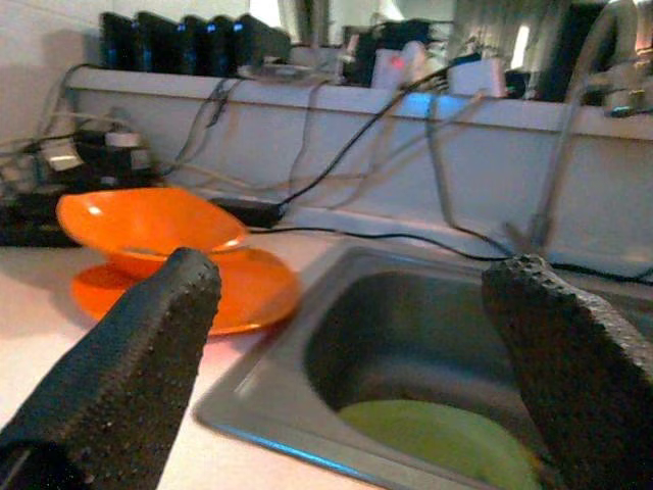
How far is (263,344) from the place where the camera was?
36.8 cm

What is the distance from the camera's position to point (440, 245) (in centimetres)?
65.2

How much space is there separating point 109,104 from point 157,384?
2.925 feet

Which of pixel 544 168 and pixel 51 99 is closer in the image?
pixel 544 168

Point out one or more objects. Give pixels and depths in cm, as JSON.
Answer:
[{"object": "pale green plate", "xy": [438, 440], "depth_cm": 47.5}]

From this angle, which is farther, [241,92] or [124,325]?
[241,92]

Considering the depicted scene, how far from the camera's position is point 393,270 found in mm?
581

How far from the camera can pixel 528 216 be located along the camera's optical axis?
600mm

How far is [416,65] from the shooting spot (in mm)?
600

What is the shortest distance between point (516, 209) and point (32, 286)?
24.81 inches

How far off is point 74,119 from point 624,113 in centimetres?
87.9

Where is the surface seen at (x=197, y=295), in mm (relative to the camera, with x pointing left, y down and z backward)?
(28, 11, -87)

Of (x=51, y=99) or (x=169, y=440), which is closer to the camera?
(x=169, y=440)

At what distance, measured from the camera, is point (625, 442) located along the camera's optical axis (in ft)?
0.201

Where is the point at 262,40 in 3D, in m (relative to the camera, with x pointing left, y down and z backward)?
(0.116, -0.363, -0.732)

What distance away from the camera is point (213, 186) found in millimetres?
759

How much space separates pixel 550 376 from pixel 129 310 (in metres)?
0.078

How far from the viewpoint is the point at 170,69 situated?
798mm
